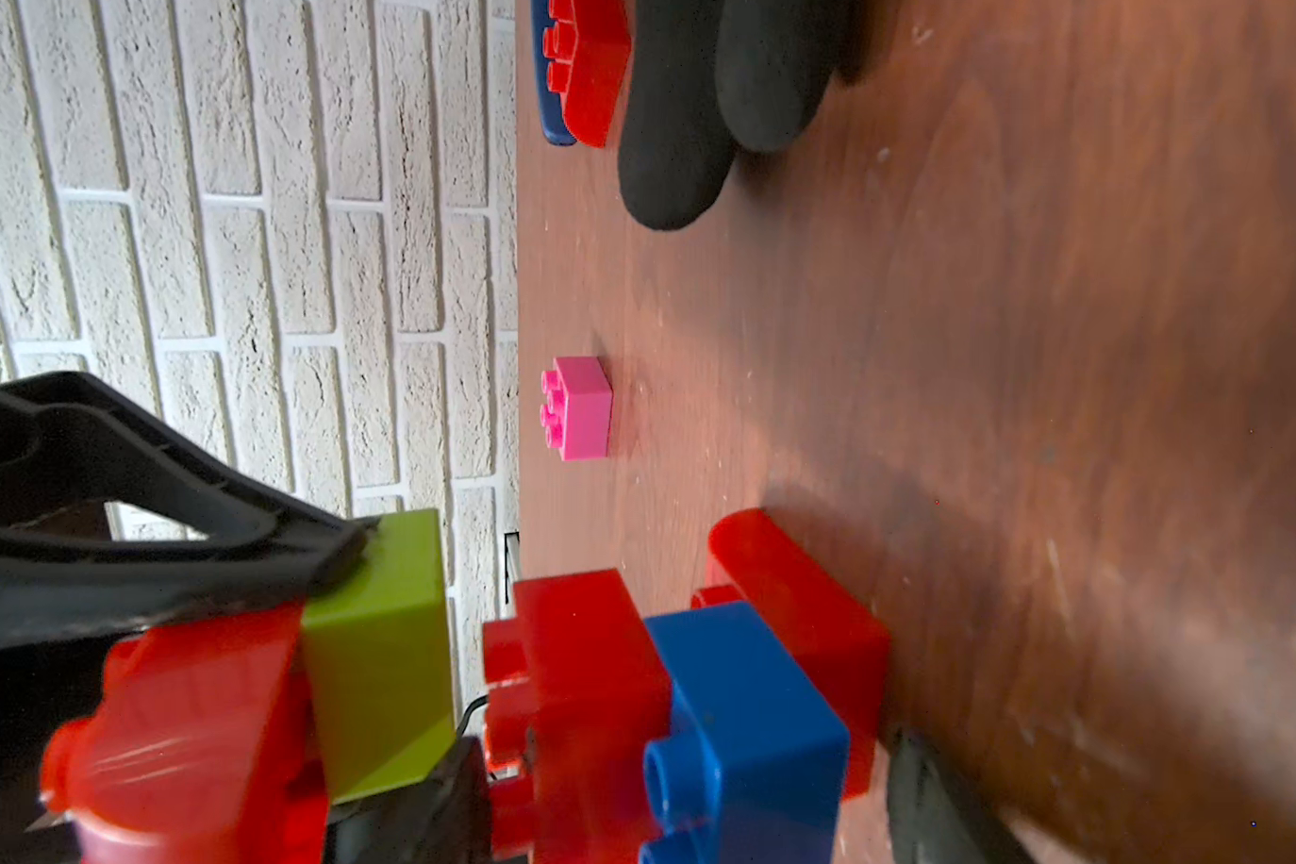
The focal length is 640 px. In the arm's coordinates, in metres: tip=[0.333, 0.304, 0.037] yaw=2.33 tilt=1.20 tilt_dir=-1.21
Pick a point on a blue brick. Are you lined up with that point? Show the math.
Blue brick: at (743, 765)
Where the gripper would land if it went straight down: (700, 772)
Offset right in the picture ≈ 0.017 m
Offset up in the picture ≈ 0.011 m
Picture right, in the arm's axes = (cos(yaw), sin(yaw)) = (cos(2.33), sin(2.33)) = (-0.688, 0.725)
Picture up, in the arm's axes = (-sin(yaw), cos(yaw)) = (-0.725, -0.688)
Move = offset right * picture right + offset up * picture up = 0.017 * (-0.688, 0.725) + 0.011 * (-0.725, -0.688) = (-0.020, 0.005) m
New position = tip + move = (0.333, 0.304) + (-0.020, 0.005) = (0.313, 0.309) m
Distance to move = sqrt((-0.020)^2 + 0.005^2) = 0.021 m
Lined up (within 0.02 m)? 0.021 >= 0.02, so no
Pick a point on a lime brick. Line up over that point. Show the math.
Lime brick: at (382, 647)
Where the gripper would land if it went straight down: (700, 772)
Offset right in the picture ≈ -0.022 m
Offset up in the picture ≈ 0.016 m
Picture right, in the arm's axes = (cos(yaw), sin(yaw)) = (cos(2.33), sin(2.33)) = (-0.688, 0.725)
Picture up, in the arm's axes = (-sin(yaw), cos(yaw)) = (-0.725, -0.688)
Move = offset right * picture right + offset up * picture up = -0.022 * (-0.688, 0.725) + 0.016 * (-0.725, -0.688) = (0.004, -0.027) m
New position = tip + move = (0.333, 0.304) + (0.004, -0.027) = (0.337, 0.277) m
Distance to move = sqrt(0.004^2 + (-0.027)^2) = 0.027 m
Lined up already (within 0.02 m)? 0.027 >= 0.02, so no
